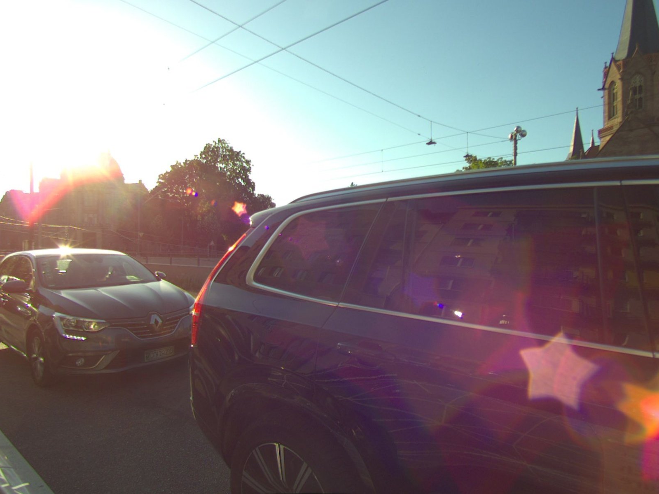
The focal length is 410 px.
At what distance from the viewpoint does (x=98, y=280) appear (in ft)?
19.4

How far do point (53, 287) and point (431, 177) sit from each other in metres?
4.72

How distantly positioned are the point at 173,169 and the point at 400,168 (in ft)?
250

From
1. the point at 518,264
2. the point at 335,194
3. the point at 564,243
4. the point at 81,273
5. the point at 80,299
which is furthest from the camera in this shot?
the point at 81,273

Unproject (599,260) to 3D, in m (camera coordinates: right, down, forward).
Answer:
(0.80, 0.04, 1.26)

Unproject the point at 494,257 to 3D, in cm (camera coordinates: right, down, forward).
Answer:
(56, 3, 143)

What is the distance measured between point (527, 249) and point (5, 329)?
6.22 m

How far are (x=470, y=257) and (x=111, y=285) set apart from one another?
4.80m

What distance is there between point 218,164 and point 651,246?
68.1 metres

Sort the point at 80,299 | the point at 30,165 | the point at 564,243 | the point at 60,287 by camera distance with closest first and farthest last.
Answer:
the point at 564,243
the point at 80,299
the point at 60,287
the point at 30,165

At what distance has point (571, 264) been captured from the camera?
4.17 ft

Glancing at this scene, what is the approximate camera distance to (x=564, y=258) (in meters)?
1.22

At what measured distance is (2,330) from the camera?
5167 millimetres

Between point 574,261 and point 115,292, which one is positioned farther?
point 115,292

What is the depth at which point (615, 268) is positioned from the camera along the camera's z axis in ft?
4.00

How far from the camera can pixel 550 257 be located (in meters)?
1.17

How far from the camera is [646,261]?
115 centimetres

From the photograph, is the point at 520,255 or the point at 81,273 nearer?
the point at 520,255

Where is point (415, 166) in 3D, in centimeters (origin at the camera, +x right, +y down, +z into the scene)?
(33, -31, 162)

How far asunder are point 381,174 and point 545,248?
0.76m

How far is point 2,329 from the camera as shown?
16.9ft

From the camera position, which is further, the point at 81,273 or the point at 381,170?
the point at 81,273

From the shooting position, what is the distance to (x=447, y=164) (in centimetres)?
158
